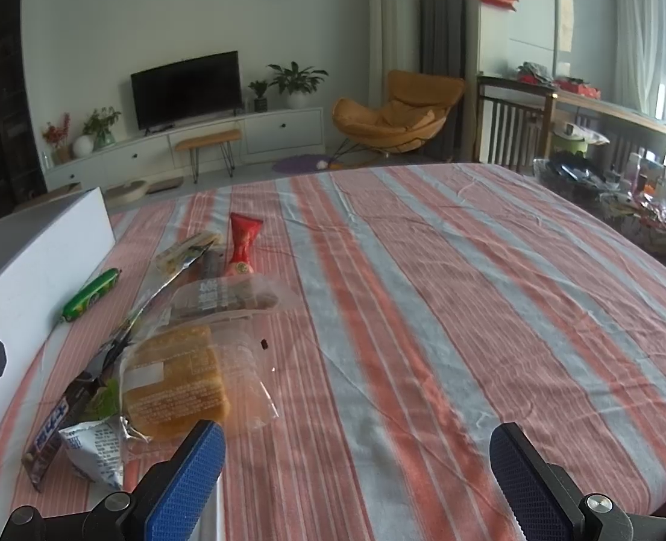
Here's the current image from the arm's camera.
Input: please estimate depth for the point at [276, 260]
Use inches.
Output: 17.2 inches, roughly.
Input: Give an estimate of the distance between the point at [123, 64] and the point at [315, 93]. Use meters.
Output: Approximately 1.662 meters.
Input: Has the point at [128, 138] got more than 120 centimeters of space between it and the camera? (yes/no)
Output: Yes.
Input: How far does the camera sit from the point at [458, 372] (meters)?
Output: Somewhere near 0.271 meters.
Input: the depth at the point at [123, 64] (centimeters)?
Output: Somewhere near 238.2 centimeters.
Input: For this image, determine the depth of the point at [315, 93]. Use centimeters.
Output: The depth is 285.9 centimeters.
